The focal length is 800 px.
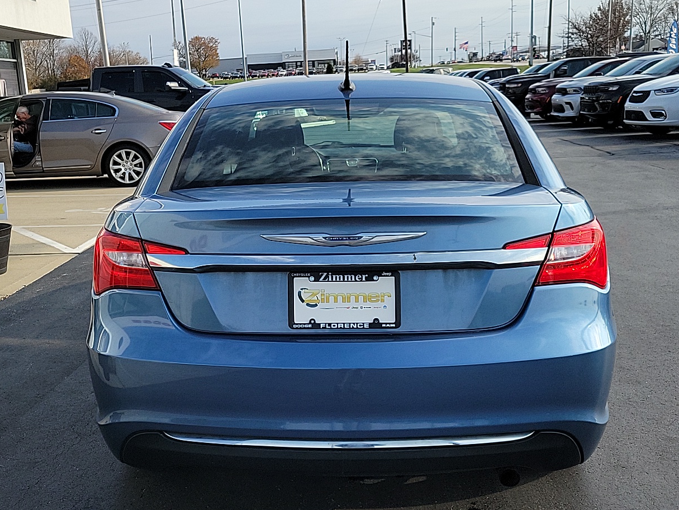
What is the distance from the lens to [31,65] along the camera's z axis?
52.9 metres

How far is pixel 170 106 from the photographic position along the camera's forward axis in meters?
17.8

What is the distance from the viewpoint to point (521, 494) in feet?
10.7

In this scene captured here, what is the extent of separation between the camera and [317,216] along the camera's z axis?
2527 millimetres

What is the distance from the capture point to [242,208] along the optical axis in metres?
2.60

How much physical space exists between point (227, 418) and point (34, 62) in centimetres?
5717

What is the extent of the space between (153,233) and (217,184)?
479 millimetres

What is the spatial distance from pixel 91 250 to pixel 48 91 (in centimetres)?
561

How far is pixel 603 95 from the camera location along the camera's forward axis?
19.3m

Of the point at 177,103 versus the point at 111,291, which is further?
the point at 177,103

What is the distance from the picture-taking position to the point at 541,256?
2.56m

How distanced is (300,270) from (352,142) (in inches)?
38.9

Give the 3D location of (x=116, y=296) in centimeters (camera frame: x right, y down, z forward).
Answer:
(-75, 14, 268)

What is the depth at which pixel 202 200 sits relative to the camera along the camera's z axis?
278cm

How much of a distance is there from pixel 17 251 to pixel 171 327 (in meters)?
6.52

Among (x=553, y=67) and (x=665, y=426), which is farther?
(x=553, y=67)

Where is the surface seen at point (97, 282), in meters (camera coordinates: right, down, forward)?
(-0.84, 0.10, 2.77)

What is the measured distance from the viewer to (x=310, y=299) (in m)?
2.50

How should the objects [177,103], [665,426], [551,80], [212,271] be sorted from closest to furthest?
[212,271]
[665,426]
[177,103]
[551,80]

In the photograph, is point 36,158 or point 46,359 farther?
point 36,158

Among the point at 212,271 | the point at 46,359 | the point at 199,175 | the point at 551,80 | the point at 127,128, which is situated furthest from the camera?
the point at 551,80

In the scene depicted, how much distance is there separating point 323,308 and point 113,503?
1.42 metres

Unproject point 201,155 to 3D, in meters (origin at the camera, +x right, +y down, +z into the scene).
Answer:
(-0.56, -0.41, 3.26)
